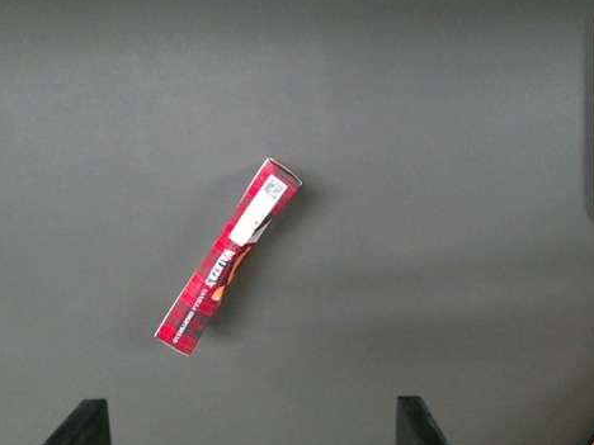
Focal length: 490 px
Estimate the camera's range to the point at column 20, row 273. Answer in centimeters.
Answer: About 56.0 centimeters from the camera.
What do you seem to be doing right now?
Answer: I seem to be getting ready to pick up the narrow box.
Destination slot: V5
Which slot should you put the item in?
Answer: It should go in slot V5.
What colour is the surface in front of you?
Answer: Plain grey
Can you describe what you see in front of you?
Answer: A narrow red plaid box with a white label and a printed code lies at an angle on a plain grey surface. Two dark gripper fingers show at the bottom edge of the view, and there is nothing between them.
